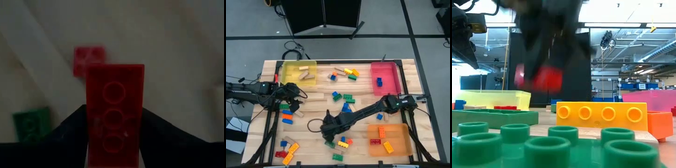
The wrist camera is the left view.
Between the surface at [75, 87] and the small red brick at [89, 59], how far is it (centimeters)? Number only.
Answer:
4.0
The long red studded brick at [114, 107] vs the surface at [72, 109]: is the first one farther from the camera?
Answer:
no
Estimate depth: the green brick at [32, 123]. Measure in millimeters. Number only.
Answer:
152
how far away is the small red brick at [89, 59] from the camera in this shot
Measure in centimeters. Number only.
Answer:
15.3
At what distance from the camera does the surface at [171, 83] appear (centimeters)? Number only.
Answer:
16.9
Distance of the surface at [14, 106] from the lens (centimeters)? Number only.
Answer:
17.4
